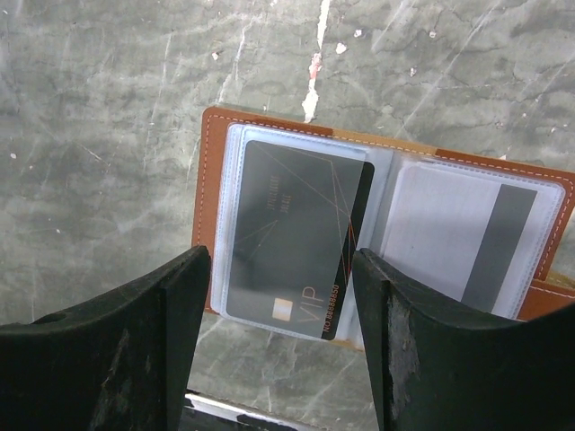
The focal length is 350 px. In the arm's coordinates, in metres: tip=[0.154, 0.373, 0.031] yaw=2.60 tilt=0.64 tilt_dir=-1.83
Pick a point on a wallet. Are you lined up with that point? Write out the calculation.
Wallet: pixel (294, 195)
Spot straight below the gripper: (291, 245)
Error right in the picture ≈ 0.001 m
Error up in the picture ≈ 0.023 m
Picture right, in the arm's axes = (cos(yaw), sin(yaw)) = (cos(2.60), sin(2.60)) = (-0.857, 0.516)
Picture up, in the arm's axes = (-sin(yaw), cos(yaw)) = (-0.516, -0.857)
Move = error right · picture right + error up · picture up = 0.001 · (-0.857, 0.516) + 0.023 · (-0.516, -0.857) = (-0.013, -0.019) m
Target = tip + move = (0.154, 0.373) + (-0.013, -0.019) = (0.141, 0.354) m
Distance to move = √((-0.013)² + (-0.019)²) = 0.023 m
Lined up (within 0.02 m)? 0.023 ≥ 0.02, so no
